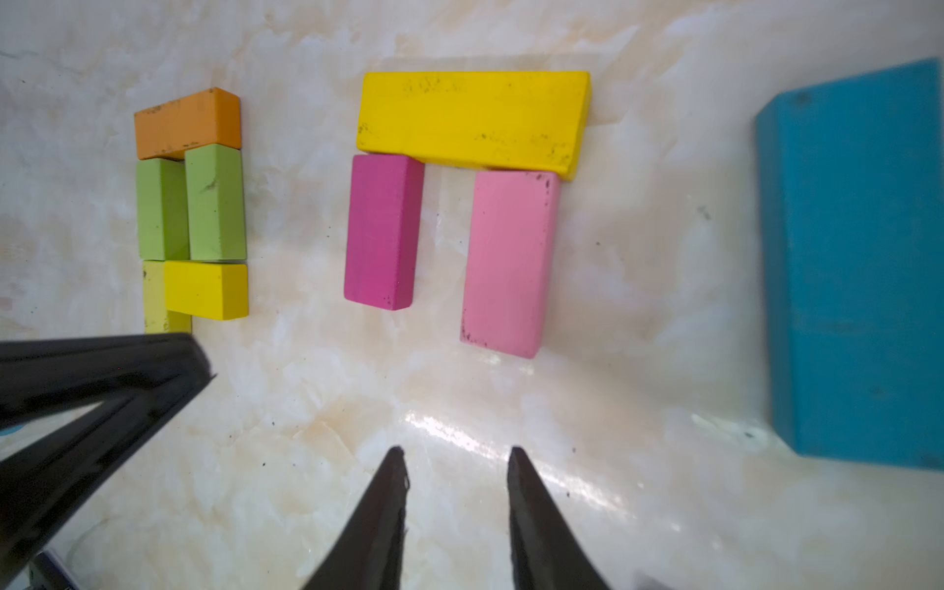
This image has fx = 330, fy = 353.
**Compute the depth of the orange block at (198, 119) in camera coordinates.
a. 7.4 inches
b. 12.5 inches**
a.

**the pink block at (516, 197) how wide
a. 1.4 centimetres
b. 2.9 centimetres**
b.

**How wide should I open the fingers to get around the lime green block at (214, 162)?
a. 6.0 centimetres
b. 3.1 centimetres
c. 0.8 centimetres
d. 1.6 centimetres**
b.

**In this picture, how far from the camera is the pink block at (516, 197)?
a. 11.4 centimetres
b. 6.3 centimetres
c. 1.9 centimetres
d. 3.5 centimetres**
a.

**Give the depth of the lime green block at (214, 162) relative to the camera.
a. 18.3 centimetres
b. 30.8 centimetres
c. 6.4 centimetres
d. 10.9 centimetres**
a.

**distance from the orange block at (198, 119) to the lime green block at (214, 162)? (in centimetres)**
2.8 centimetres

